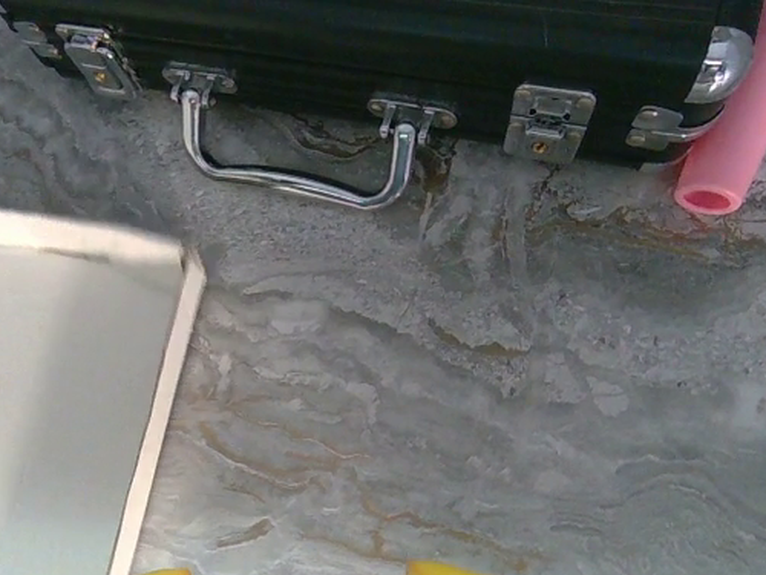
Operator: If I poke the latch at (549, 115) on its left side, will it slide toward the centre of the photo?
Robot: No.
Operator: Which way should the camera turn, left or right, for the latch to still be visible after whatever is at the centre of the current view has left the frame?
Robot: Right.
